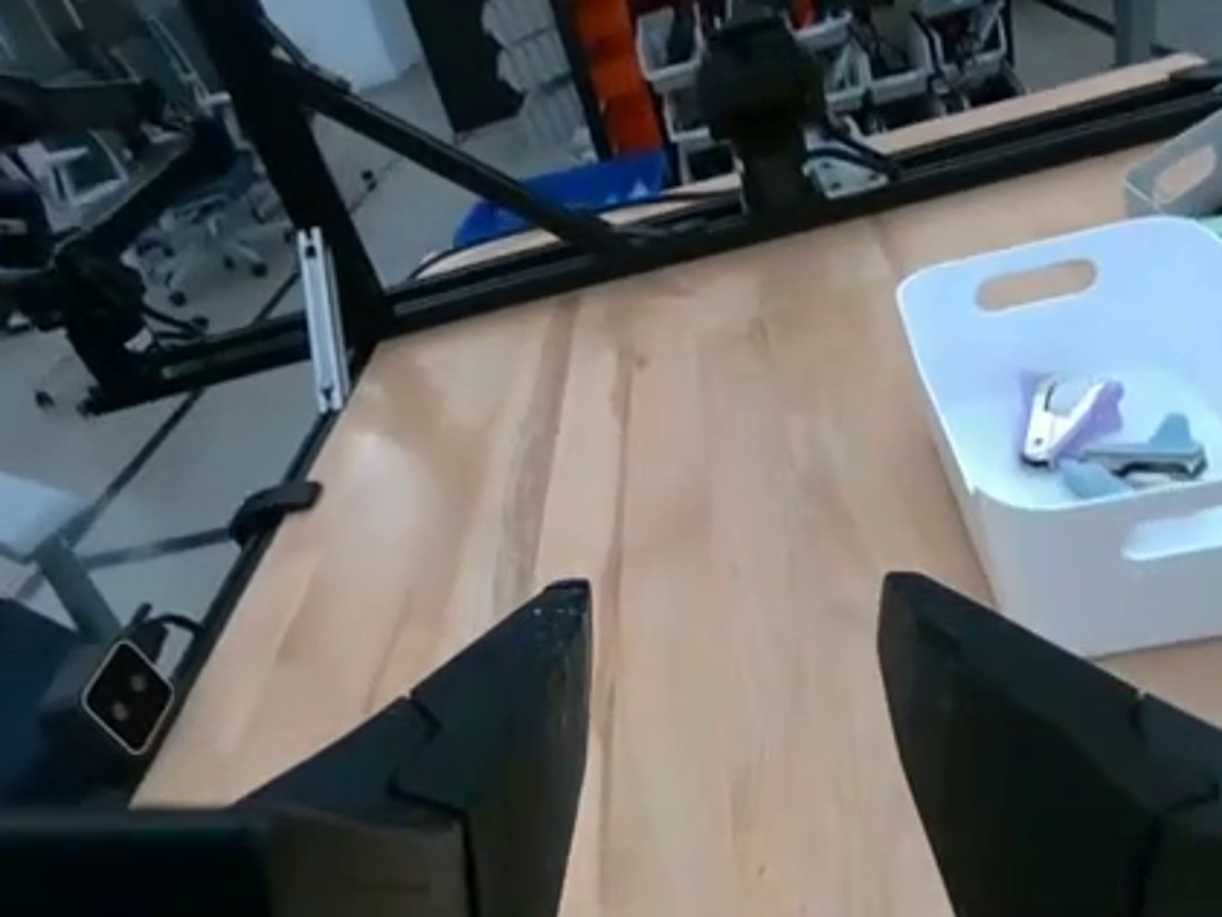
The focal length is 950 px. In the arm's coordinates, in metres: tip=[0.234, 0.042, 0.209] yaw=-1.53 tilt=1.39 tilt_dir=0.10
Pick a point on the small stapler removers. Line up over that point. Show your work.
Small stapler removers: at (1092, 422)
Going straight down, the gripper lands: below the image
Gap right in the image ≈ 0.152 m
Gap up in the image ≈ 0.309 m
Image right, in the arm's axes = (cos(yaw), sin(yaw)) = (cos(-1.53), sin(-1.53)) = (0.041, -0.999)
Image up, in the arm's axes = (-sin(yaw), cos(yaw)) = (0.999, 0.041)
Move = gap right × image right + gap up × image up = 0.152 × (0.041, -0.999) + 0.309 × (0.999, 0.041) = (0.315, -0.139) m
Goal = tip + move = (0.234, 0.042) + (0.315, -0.139) = (0.549, -0.097) m
Distance to move = √(0.315² + (-0.139)²) = 0.344 m
Lined up before moving (within 0.02 m)? 0.344 ≥ 0.02, so no
